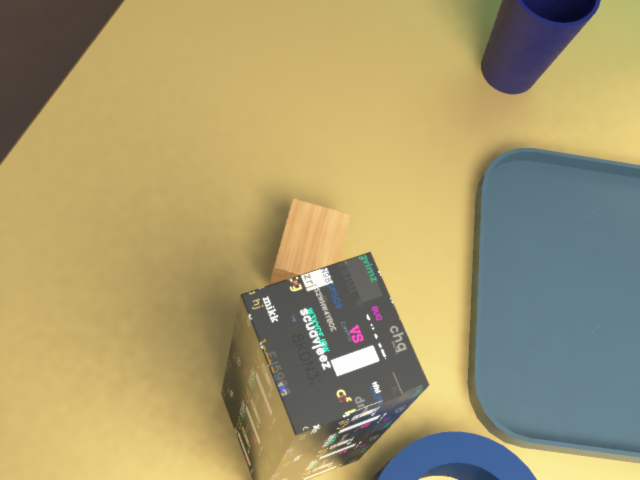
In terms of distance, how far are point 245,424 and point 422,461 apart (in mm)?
111

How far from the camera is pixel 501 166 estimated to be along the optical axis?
747mm

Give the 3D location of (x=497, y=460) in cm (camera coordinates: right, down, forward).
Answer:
(11.0, 13.7, 61.2)

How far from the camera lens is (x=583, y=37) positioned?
2.655 ft

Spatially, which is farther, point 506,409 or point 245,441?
point 506,409

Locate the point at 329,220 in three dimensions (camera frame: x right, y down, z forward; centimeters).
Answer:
(0.6, -1.3, 67.5)

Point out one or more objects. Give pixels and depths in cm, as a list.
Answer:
- box (318, 370): 46.5 cm

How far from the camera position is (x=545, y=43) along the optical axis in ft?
2.297

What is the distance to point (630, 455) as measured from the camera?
2.157 ft

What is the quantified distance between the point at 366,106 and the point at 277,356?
1.096ft

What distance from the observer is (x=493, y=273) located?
711 millimetres

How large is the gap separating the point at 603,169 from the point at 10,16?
3.813ft

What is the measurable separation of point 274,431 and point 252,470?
13.1cm

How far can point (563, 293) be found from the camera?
2.339 ft

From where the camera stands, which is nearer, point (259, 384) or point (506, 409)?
point (259, 384)

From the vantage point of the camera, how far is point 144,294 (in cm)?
67.2

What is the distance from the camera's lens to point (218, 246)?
693 millimetres
